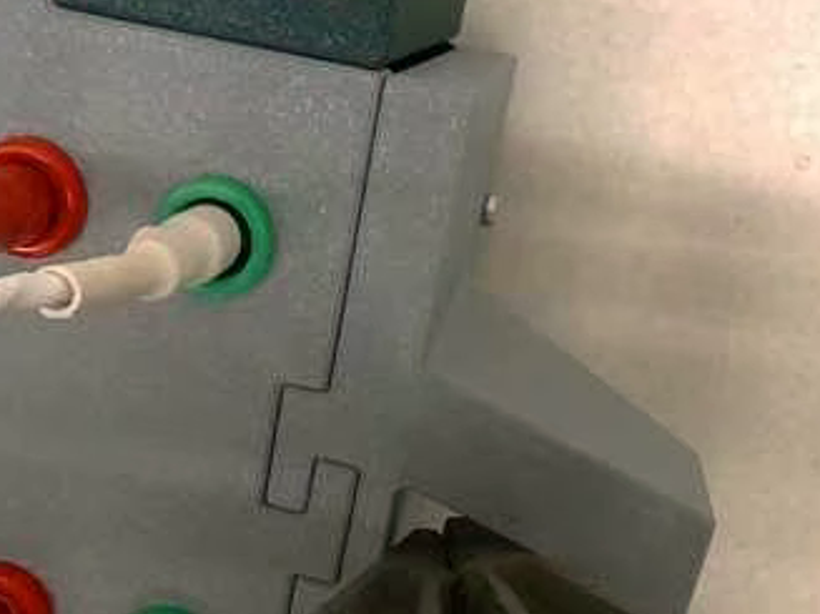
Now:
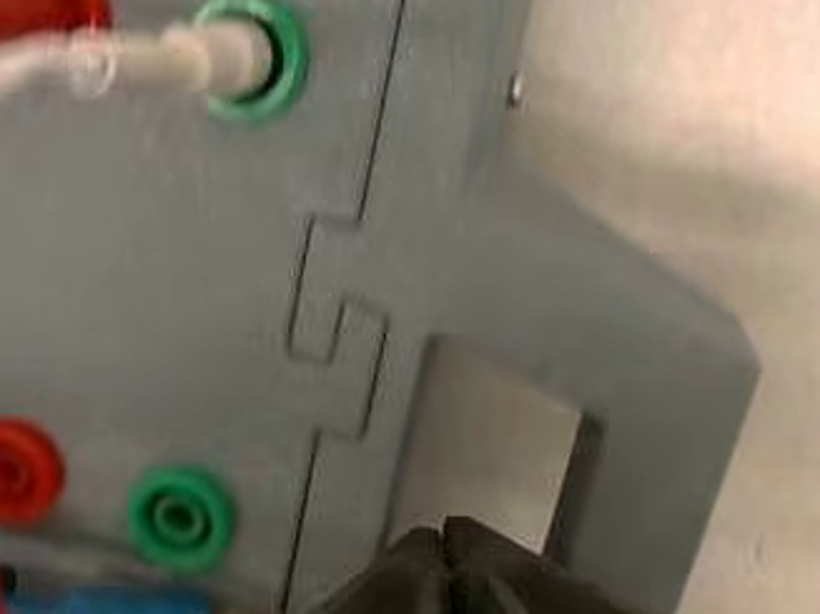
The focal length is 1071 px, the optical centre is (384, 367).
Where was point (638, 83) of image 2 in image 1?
[608, 192]
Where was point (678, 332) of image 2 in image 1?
[633, 488]
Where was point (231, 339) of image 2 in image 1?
[209, 492]
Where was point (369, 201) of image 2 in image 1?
[337, 368]
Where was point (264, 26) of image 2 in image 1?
[232, 211]
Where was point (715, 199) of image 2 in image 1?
[686, 301]
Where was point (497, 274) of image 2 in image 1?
[460, 435]
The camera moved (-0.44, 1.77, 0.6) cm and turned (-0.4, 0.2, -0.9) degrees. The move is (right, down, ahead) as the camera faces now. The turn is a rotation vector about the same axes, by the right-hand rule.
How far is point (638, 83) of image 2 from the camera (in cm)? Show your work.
Same point in image 1: (608, 192)
Lens distortion: small
With the camera's turn undone = (608, 192) rotated by (0.4, -0.2, 0.9) degrees = (607, 188)
Shift in y = 188 − 83 = 105 px
Pixels from centre = 188 − 367 = -179 px
Depth = (focal length × move down − pixels from centre × move ahead) ÷ shift = (1071 × 1.77 − (-179) × 0.6) ÷ 105 = (1895.67 − (-107.4)) ÷ 105 = 2003.07 ÷ 105 = 19.1 cm
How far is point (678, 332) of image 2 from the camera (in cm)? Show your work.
Same point in image 1: (633, 488)
Lens distortion: small
With the camera's turn undone = (633, 488) rotated by (0.4, -0.2, 0.9) degrees = (627, 484)
Shift in y = 484 − 332 = 152 px
Pixels from centre = 484 − 367 = 117 px
Depth = (focal length × move down − pixels from centre × move ahead) ÷ shift = (1071 × 1.77 − 117 × 0.6) ÷ 152 = (1895.67 − 70.2) ÷ 152 = 1825.47 ÷ 152 = 12.0 cm
